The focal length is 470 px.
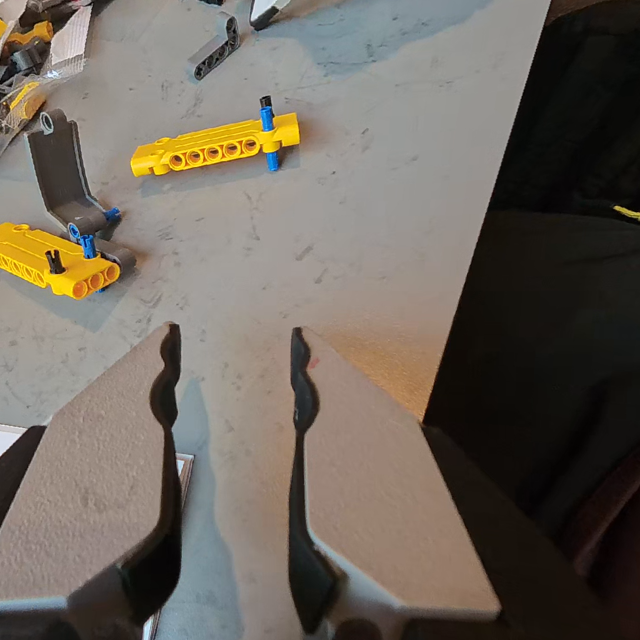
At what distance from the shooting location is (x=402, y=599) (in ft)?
0.205

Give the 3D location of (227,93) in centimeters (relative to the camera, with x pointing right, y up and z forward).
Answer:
(-4.8, 10.8, 24.0)

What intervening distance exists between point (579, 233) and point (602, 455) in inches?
5.11

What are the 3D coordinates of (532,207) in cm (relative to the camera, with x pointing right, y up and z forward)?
(27.4, 14.2, 72.3)

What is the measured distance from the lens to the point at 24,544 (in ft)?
0.198

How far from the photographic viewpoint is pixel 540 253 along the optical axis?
29.2 centimetres

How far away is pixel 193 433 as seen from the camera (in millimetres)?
160

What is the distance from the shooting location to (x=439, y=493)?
0.266 ft

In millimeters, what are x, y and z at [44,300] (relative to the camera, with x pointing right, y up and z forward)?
(-120, 8, 190)

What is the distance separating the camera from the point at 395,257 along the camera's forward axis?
191 millimetres

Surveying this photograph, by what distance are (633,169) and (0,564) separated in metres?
0.742

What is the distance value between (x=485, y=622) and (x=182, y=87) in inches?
10.14

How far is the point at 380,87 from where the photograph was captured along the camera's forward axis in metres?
0.234

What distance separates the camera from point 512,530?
7.6 centimetres

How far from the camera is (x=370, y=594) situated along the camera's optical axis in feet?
0.206
